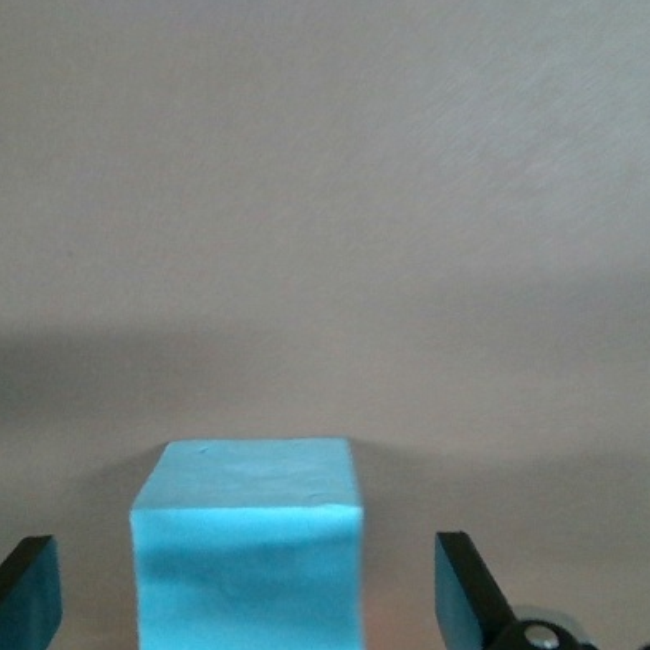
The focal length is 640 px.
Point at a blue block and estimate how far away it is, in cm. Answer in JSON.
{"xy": [242, 571], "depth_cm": 16.3}
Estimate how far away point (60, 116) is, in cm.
21.3
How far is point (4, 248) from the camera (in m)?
0.22
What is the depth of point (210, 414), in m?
0.22
